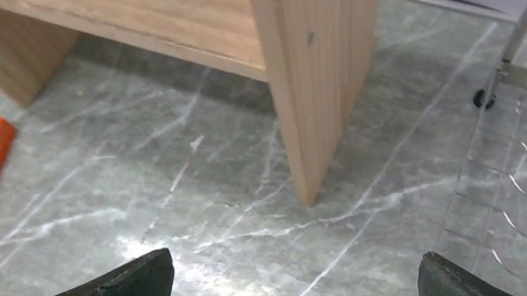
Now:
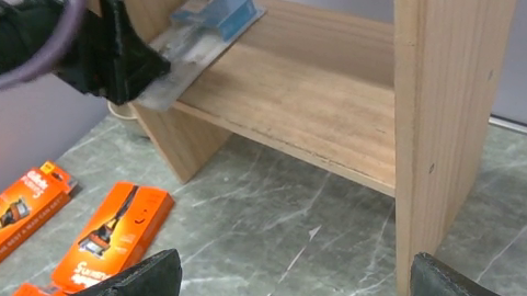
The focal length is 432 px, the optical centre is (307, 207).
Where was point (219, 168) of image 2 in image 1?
[69, 80]
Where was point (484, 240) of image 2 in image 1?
[387, 127]
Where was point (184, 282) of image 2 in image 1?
[47, 225]
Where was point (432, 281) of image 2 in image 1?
on the gripper
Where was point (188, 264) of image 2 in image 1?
[49, 203]
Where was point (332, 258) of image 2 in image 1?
[221, 170]
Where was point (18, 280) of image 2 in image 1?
out of view
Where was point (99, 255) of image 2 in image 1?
out of view
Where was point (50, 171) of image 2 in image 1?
out of view
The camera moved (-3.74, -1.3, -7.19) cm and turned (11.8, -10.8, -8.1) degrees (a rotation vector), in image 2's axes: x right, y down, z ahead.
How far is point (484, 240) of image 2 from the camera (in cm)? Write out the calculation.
Match in image 1: (387, 127)
Lens distortion: small
With the camera's turn undone = (387, 127) rotated by (-11.8, 10.8, 8.1) degrees = (478, 233)
Disparity in y = 233 − 240 = -7 px, too small to triangulate
Depth by eye ≈ 54.1 cm
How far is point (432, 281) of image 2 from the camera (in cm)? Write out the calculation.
Match in image 1: it moves with the camera, so can't triangulate
Depth by eye ≈ 12.1 cm
